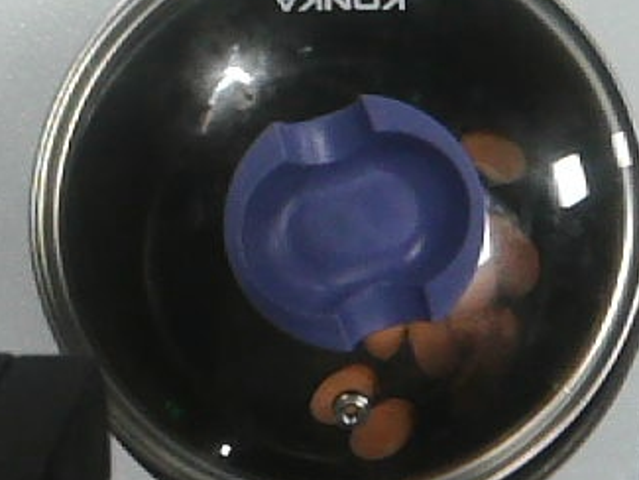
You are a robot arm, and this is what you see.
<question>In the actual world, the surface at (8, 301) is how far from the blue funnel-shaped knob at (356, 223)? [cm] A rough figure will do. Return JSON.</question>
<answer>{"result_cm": 19}</answer>
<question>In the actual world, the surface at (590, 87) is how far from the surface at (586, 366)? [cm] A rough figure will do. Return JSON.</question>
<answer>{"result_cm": 8}</answer>
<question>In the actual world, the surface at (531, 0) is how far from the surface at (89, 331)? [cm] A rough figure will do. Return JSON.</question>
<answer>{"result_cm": 16}</answer>
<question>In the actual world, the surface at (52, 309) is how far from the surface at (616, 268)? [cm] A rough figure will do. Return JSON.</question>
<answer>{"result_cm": 16}</answer>
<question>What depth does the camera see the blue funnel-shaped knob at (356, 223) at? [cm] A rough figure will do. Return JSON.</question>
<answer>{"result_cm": 23}</answer>
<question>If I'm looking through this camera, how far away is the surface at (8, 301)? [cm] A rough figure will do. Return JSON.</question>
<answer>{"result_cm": 37}</answer>
